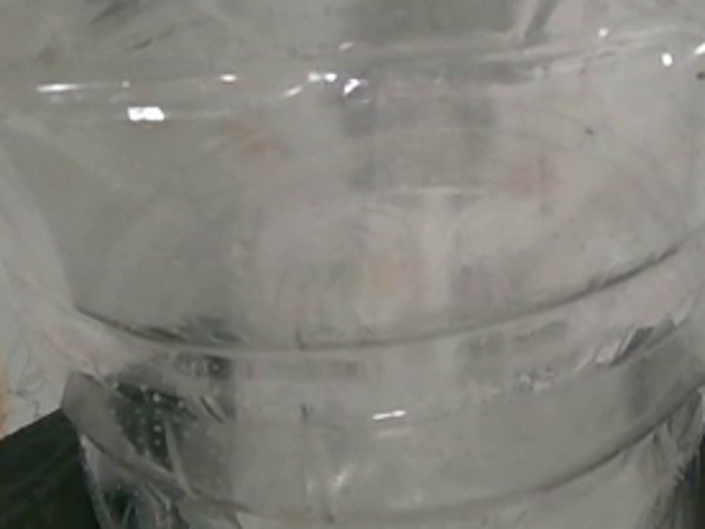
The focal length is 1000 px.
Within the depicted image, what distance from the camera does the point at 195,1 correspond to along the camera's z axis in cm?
30.7

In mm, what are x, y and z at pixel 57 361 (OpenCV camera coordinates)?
(-101, 33, 354)

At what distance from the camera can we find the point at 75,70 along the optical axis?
315 millimetres

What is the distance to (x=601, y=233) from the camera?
0.284m

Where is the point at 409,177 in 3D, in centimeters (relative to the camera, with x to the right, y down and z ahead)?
(1.8, -2.6, 29.8)

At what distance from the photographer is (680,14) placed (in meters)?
0.277

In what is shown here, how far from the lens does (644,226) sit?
0.281 m

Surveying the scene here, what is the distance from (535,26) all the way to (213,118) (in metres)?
0.102

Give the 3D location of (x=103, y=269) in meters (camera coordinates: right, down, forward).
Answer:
(-0.079, 0.001, 0.326)

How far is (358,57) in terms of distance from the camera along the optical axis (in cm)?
29.6

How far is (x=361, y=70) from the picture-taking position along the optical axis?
0.972ft

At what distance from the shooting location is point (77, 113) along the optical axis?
1.037 ft

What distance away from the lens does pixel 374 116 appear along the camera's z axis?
29.8 centimetres
